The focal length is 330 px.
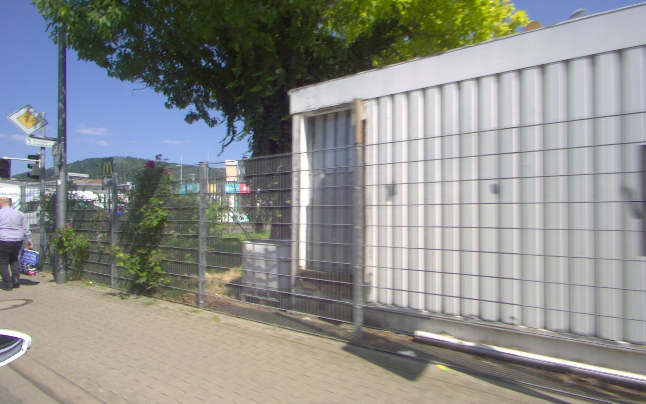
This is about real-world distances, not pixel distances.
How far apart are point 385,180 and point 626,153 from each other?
83.9 inches

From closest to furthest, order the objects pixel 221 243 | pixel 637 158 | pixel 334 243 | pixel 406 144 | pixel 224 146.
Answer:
pixel 637 158 < pixel 406 144 < pixel 334 243 < pixel 224 146 < pixel 221 243

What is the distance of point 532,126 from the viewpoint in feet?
10.2

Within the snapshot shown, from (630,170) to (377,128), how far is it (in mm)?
2352

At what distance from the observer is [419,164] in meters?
3.64

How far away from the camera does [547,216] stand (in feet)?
10.0

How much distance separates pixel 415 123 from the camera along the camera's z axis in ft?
12.2

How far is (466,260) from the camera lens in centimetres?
339

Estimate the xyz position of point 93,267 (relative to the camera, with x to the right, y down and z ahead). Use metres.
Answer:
(-4.79, 1.20, 6.88)

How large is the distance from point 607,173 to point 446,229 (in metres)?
1.39

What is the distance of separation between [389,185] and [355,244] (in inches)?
30.2

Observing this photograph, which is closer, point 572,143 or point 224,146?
point 572,143

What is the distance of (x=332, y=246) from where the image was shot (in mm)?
4384

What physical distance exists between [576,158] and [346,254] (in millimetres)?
2460

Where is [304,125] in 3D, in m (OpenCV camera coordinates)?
(-0.26, -1.10, 4.56)

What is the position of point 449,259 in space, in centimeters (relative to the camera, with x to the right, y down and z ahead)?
(133, 52, 348)

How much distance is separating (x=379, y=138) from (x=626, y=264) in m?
2.55

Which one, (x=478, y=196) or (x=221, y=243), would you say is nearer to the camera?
(x=478, y=196)

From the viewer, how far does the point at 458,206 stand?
3.40 metres

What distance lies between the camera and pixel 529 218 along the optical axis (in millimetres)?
3101

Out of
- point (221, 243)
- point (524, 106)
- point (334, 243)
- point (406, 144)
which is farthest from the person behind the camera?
point (221, 243)

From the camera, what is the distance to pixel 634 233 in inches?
107
